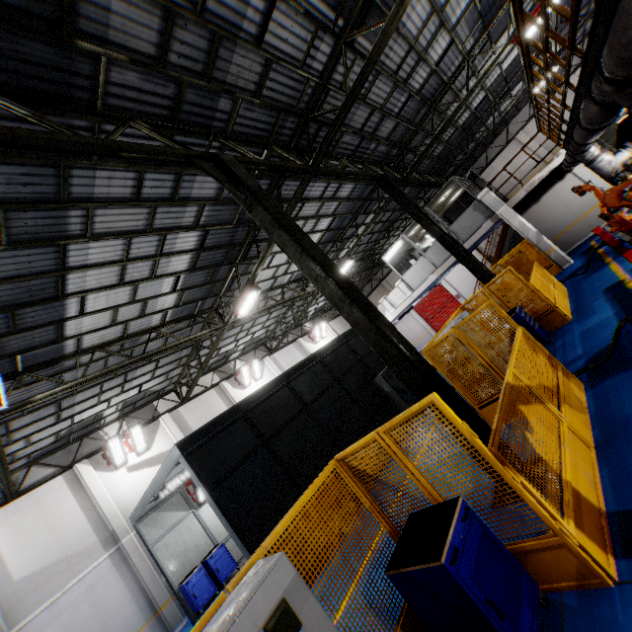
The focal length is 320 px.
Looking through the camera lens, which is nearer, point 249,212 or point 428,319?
point 249,212

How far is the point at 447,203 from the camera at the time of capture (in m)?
21.4

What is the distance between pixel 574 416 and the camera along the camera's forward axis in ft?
15.9

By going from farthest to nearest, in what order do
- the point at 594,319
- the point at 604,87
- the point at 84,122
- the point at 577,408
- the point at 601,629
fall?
the point at 594,319
the point at 84,122
the point at 577,408
the point at 604,87
the point at 601,629

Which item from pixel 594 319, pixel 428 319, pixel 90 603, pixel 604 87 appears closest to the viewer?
pixel 604 87

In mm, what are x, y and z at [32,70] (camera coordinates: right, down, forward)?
(-4106, -3549, 4570)

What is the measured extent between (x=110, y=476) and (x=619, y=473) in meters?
17.9

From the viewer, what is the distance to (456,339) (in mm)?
7422

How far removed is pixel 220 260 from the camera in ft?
38.3

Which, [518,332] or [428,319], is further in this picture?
[428,319]

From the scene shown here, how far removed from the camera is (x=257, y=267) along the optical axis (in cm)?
1168

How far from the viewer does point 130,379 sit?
46.2 ft

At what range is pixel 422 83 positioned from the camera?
11.8m

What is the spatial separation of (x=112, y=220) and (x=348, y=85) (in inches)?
262

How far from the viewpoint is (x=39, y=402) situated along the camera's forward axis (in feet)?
28.7

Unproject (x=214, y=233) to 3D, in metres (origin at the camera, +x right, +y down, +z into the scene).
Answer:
(-3.29, -2.68, 10.26)

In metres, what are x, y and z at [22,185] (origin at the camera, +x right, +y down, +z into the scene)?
(-5.19, -2.31, 5.58)

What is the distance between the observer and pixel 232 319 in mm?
13609

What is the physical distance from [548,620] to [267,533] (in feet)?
20.3

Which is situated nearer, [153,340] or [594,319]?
[594,319]

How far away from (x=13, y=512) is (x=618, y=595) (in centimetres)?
1820

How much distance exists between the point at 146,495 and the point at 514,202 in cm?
1992

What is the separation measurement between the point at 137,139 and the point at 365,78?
5476 millimetres
